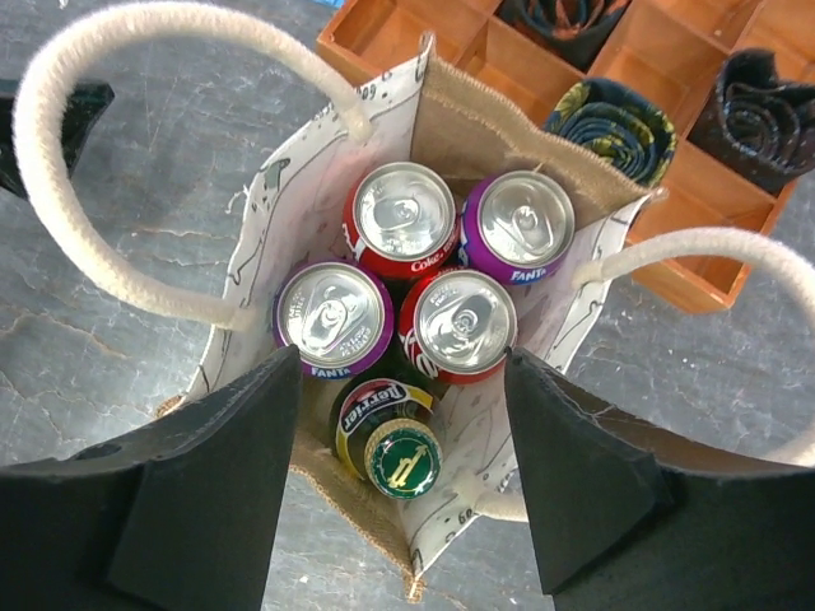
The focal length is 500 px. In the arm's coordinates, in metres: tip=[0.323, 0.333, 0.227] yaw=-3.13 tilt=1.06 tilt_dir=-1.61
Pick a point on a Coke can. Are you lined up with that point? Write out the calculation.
Coke can: at (456, 317)
Going straight down, the gripper lands at: (384, 375)
Offset right in the picture ≈ 0.036 m
Offset up in the picture ≈ 0.030 m
Picture right, in the arm's axes = (cos(yaw), sin(yaw)) = (cos(-3.13), sin(-3.13)) = (-1.000, -0.012)
Picture up, in the arm's axes = (-sin(yaw), cos(yaw)) = (0.012, -1.000)
Move = offset right × picture right + offset up × picture up = 0.036 × (-1.000, -0.012) + 0.030 × (0.012, -1.000) = (-0.036, -0.030) m
Target = tip + move = (0.323, 0.333) + (-0.036, -0.030) = (0.287, 0.303) m
Distance to move = √((-0.036)² + (-0.030)²) = 0.047 m
Lined up (within 0.02 m)? 0.047 ≥ 0.02, so no
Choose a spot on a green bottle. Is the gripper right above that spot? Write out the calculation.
Green bottle: at (386, 444)
Going straight down, the gripper lands at: (384, 375)
Offset right in the picture ≈ -0.003 m
Offset up in the picture ≈ -0.027 m
Picture right, in the arm's axes = (cos(yaw), sin(yaw)) = (cos(-3.13), sin(-3.13)) = (-1.000, -0.012)
Picture up, in the arm's axes = (-sin(yaw), cos(yaw)) = (0.012, -1.000)
Move = offset right × picture right + offset up × picture up = -0.003 × (-1.000, -0.012) + (-0.027) × (0.012, -1.000) = (0.003, 0.027) m
Target = tip + move = (0.323, 0.333) + (0.003, 0.027) = (0.326, 0.360) m
Distance to move = √(0.003² + 0.027²) = 0.027 m
Lined up (within 0.02 m)? 0.027 ≥ 0.02, so no
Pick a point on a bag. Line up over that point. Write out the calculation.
Bag: at (425, 113)
Going straight down, the gripper lands at: (384, 375)
Offset right in the picture ≈ 0.021 m
Offset up in the picture ≈ 0.138 m
Picture right, in the arm's axes = (cos(yaw), sin(yaw)) = (cos(-3.13), sin(-3.13)) = (-1.000, -0.012)
Picture up, in the arm's axes = (-sin(yaw), cos(yaw)) = (0.012, -1.000)
Move = offset right × picture right + offset up × picture up = 0.021 × (-1.000, -0.012) + 0.138 × (0.012, -1.000) = (-0.019, -0.138) m
Target = tip + move = (0.323, 0.333) + (-0.019, -0.138) = (0.304, 0.195) m
Distance to move = √((-0.019)² + (-0.138)²) = 0.139 m
Lined up before moving (within 0.02 m)? 0.139 ≥ 0.02, so no
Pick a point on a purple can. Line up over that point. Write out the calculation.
Purple can: at (518, 213)
Going straight down, the gripper lands at: (384, 375)
Offset right in the picture ≈ 0.072 m
Offset up in the picture ≈ 0.086 m
Picture right, in the arm's axes = (cos(yaw), sin(yaw)) = (cos(-3.13), sin(-3.13)) = (-1.000, -0.012)
Picture up, in the arm's axes = (-sin(yaw), cos(yaw)) = (0.012, -1.000)
Move = offset right × picture right + offset up × picture up = 0.072 × (-1.000, -0.012) + 0.086 × (0.012, -1.000) = (-0.071, -0.087) m
Target = tip + move = (0.323, 0.333) + (-0.071, -0.087) = (0.252, 0.246) m
Distance to move = √((-0.071)² + (-0.087)²) = 0.112 m
Lined up before moving (within 0.02 m)? 0.112 ≥ 0.02, so no
